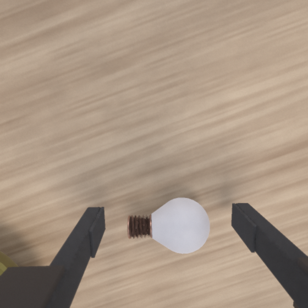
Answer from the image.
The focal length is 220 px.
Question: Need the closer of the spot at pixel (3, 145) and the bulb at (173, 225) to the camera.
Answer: The bulb at (173, 225).

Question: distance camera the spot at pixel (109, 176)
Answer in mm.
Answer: About 143 mm.

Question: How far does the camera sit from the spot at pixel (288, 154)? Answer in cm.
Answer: About 14.3 cm.

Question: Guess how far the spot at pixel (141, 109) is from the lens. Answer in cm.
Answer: About 13.8 cm.

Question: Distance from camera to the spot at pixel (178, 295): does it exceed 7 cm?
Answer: Yes.

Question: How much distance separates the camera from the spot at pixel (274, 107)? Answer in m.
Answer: About 0.139 m.

